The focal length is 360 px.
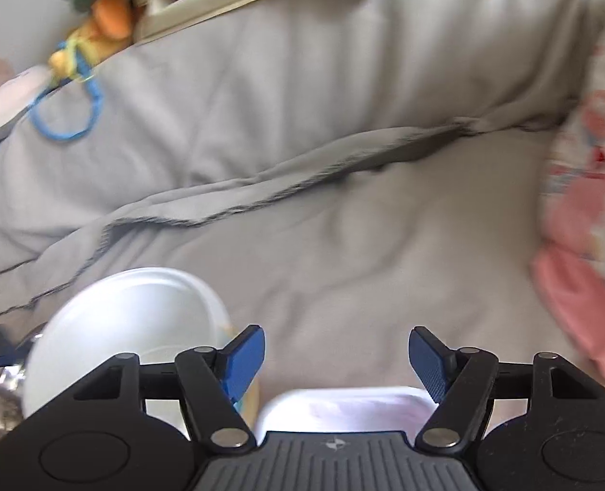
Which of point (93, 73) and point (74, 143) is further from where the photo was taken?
point (74, 143)

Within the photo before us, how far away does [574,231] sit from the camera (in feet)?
0.79

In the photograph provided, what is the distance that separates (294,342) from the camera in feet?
0.94

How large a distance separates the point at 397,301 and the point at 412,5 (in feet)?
1.25

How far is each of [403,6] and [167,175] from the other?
16.88 inches

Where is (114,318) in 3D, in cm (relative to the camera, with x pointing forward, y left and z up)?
(23.1, 13.8, -5.2)

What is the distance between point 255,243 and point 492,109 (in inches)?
15.23

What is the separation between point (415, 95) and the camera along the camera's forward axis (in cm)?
44.8

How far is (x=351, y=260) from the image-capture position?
334mm

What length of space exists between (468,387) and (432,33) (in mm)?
474

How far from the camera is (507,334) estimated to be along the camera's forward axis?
0.748ft

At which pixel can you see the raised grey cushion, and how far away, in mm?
[331, 68], 440 mm

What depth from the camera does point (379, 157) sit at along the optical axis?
42.7cm

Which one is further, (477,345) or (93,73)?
(93,73)

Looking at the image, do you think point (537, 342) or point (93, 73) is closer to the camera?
point (537, 342)

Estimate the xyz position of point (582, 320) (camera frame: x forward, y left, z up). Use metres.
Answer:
(0.204, -0.209, -0.057)

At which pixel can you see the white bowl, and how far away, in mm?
(125, 322), 232 mm

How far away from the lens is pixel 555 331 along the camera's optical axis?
21.3cm

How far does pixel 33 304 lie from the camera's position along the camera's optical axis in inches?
20.73

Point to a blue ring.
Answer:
[67,116]
